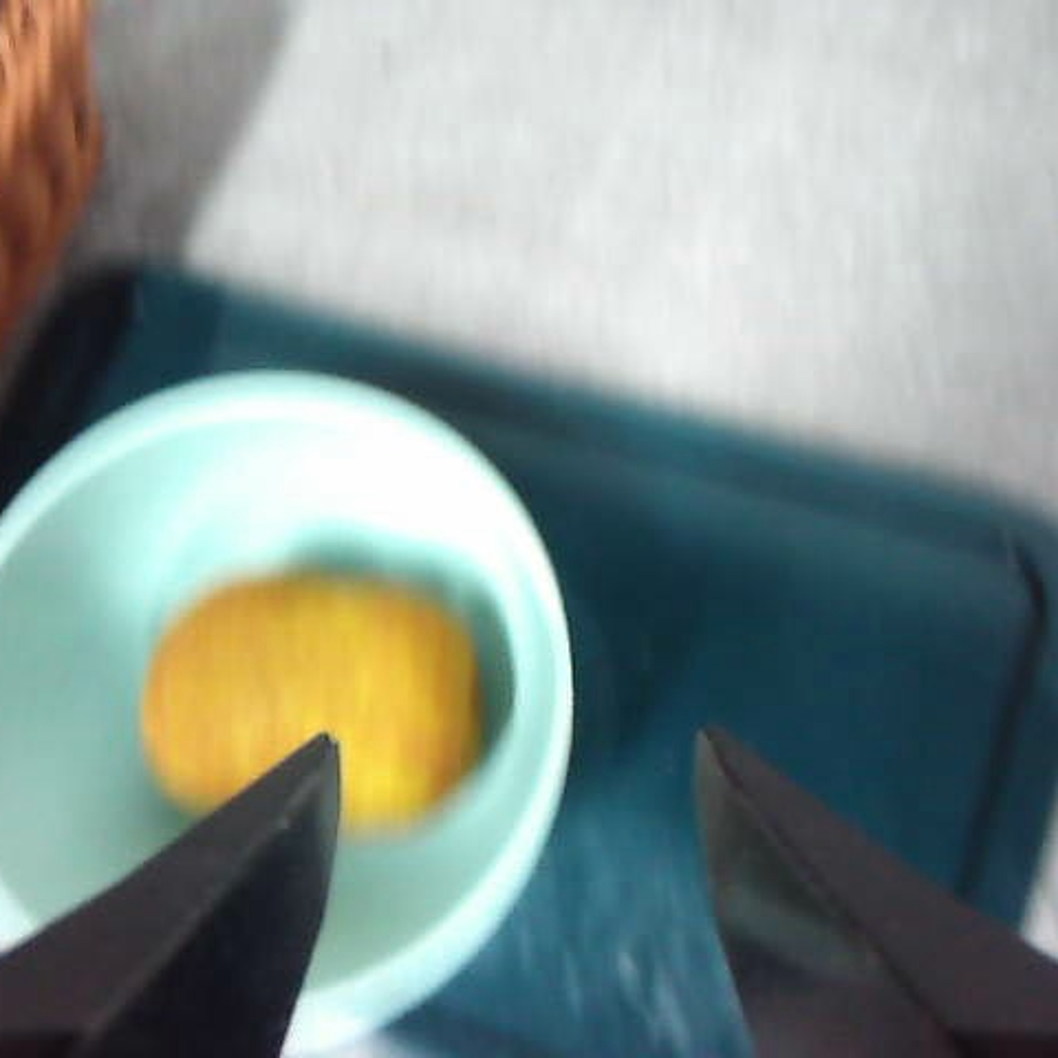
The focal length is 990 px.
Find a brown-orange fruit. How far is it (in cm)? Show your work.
Pixel: (307, 695)
Edge pixels: (147, 672), (481, 723)
Size in the image = sqrt((481 - 147)^2 + (723 - 672)^2) = 338 px
Actual size: about 6.8 cm
Depth = focal length * actual size / size in the image = 990 * 6.8 / 338 = 19.9 cm
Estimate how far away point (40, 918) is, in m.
0.181
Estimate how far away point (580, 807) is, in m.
0.223
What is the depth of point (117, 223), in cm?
27.5
